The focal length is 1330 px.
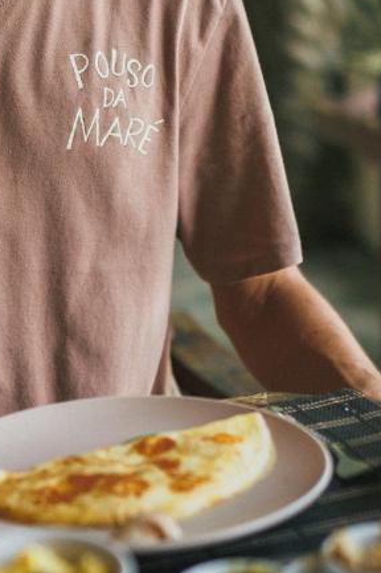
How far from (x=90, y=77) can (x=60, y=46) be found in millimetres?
55

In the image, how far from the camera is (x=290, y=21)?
17.1 feet

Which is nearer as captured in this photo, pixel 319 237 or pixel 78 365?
pixel 78 365

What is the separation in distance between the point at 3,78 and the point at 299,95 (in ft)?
12.2

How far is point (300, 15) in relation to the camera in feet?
17.2

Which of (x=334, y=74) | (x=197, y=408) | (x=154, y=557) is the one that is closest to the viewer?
(x=154, y=557)

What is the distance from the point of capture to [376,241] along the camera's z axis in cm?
553

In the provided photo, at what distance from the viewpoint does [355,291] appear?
5.05 metres

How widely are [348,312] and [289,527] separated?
3700 millimetres

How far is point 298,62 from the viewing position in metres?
5.27

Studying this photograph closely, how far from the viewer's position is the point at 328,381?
1562 millimetres

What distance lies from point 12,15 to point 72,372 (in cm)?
47

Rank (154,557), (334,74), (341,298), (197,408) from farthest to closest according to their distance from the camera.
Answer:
(341,298)
(334,74)
(197,408)
(154,557)

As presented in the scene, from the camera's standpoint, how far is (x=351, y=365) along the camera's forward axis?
60.8 inches

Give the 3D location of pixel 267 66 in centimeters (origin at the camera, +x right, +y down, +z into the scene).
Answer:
(30, -86, 535)

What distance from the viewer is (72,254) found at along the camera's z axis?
69.5 inches

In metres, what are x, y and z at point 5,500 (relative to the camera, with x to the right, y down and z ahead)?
(-0.16, 0.19, 1.16)

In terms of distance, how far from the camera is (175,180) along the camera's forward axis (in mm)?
1822

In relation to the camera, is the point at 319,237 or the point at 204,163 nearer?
the point at 204,163

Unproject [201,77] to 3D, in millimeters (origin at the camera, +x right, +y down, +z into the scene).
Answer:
(15, -283, 1837)

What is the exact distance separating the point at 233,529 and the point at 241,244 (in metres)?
0.79

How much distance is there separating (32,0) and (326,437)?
746 millimetres

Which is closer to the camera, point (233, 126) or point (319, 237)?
point (233, 126)
